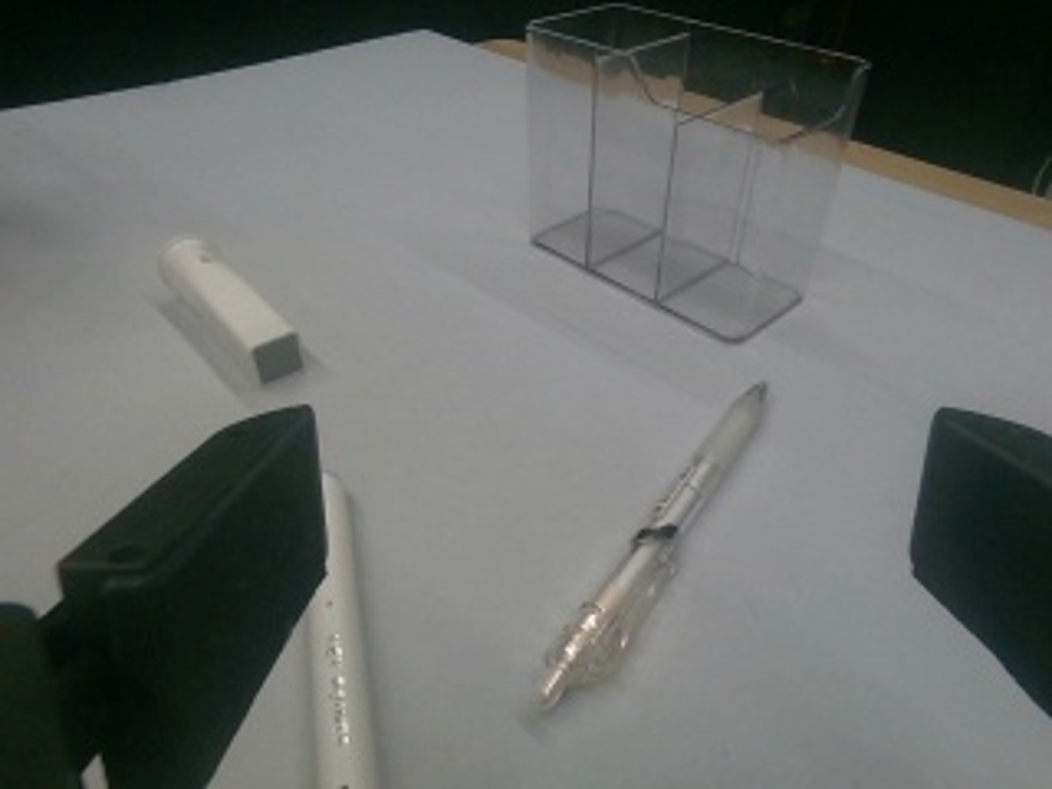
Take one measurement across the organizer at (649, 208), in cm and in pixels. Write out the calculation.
Physical span ~ 13.2 cm
Opposite edges: (529, 139), (827, 207)
Apparent span = sqrt((827 - 529)**2 + (207 - 139)**2) = 306 px
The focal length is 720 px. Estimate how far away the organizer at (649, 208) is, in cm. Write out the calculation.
Distance = focal length * physical span / apparent span = 720 * 13.2 / 306 = 31.1 cm
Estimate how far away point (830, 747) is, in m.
0.168
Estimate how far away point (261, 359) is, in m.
0.262
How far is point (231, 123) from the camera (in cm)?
48.5
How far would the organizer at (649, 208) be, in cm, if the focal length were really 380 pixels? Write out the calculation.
Distance = focal length * physical span / apparent span = 380 * 13.2 / 306 = 16.4 cm
